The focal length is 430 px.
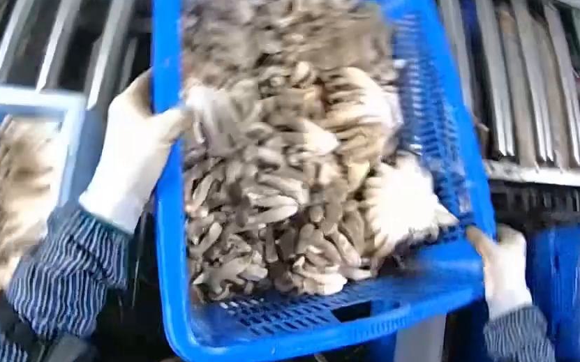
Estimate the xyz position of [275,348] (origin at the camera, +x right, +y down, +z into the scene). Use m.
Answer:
(-0.011, 0.170, 0.410)

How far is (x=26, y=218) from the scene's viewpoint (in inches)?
19.91

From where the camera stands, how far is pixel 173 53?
1.398 feet

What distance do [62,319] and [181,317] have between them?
110 mm

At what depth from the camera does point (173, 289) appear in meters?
0.379

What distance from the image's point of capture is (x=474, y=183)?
607mm

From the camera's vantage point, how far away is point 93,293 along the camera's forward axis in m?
0.346

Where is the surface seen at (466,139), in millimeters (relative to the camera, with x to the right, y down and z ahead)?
(276, -59, 626)

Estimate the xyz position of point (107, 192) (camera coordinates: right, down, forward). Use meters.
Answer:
(-0.161, 0.012, 0.357)

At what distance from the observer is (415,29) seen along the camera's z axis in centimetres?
75.8

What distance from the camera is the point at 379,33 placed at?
657 millimetres

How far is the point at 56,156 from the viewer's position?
52.7cm

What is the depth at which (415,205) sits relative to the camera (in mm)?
595
